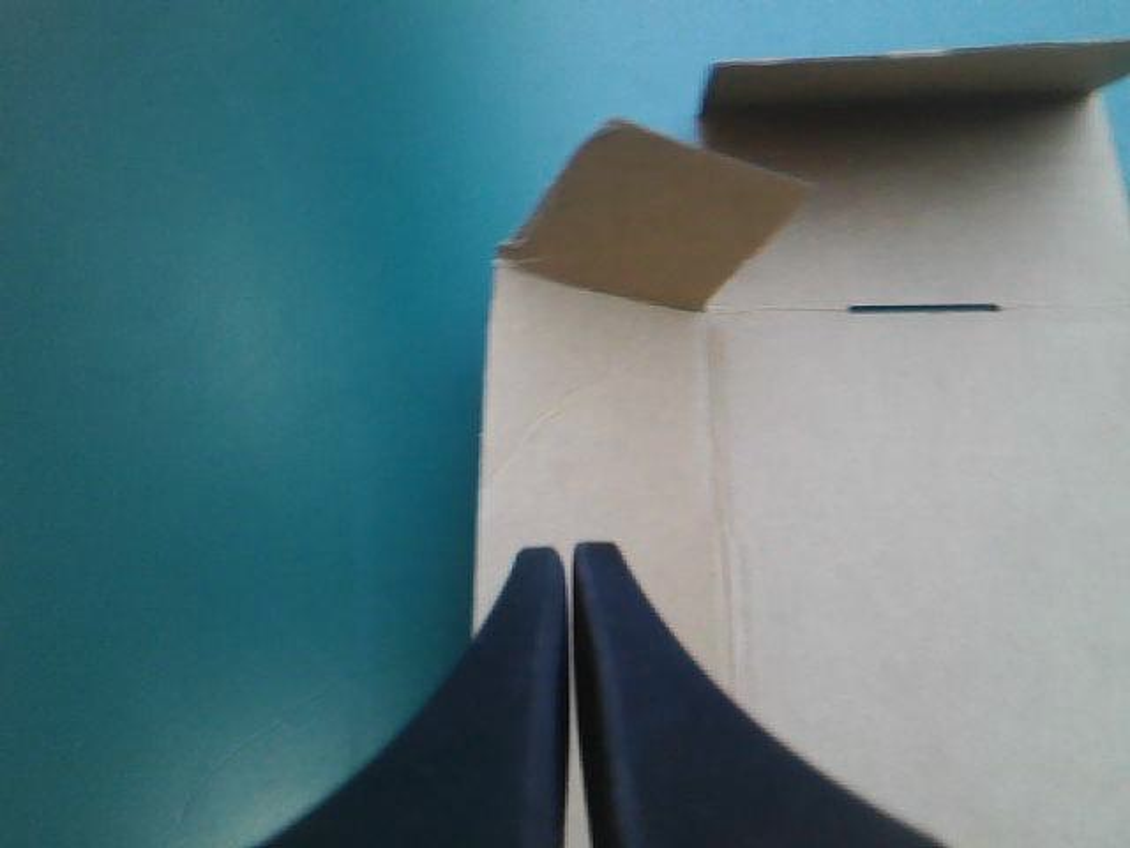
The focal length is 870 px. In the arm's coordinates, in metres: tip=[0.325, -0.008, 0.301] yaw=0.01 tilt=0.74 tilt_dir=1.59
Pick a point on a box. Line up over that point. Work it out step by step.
Box: at (866, 502)
Going straight down, the gripper lands at: (575, 684)
Error right in the image ≈ 0.115 m
Error up in the image ≈ 0.063 m
Image right, in the arm's axes = (cos(yaw), sin(yaw)) = (cos(0.01), sin(0.01)) = (1.000, 0.010)
Image up, in the arm's axes = (-sin(yaw), cos(yaw)) = (-0.010, 1.000)
Move = error right × image right + error up × image up = 0.115 × (1.000, 0.010) + 0.063 × (-0.010, 1.000) = (0.114, 0.064) m
Goal = tip + move = (0.325, -0.008) + (0.114, 0.064) = (0.439, 0.056) m
Length of the move = √(0.114² + 0.064²) = 0.131 m
Already lined up (within 0.02 m)? 0.131 ≥ 0.02, so no
